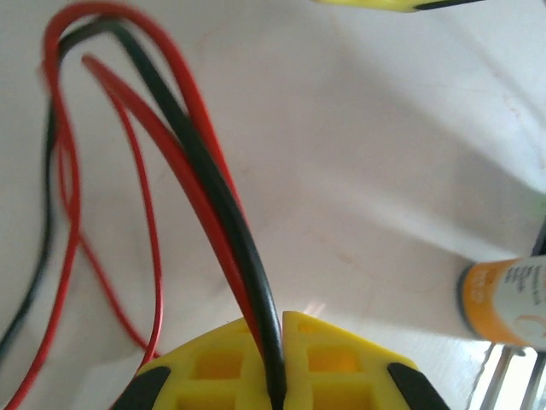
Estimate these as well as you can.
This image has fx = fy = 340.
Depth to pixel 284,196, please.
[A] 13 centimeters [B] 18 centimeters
B
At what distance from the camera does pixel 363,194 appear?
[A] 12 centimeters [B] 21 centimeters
B
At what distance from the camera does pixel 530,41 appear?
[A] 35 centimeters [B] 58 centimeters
A
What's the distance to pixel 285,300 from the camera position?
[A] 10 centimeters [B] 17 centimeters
B
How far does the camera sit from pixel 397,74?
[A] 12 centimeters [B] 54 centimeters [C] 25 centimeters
C
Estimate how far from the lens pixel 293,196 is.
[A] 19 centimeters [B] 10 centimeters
A
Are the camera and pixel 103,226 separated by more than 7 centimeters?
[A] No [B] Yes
B
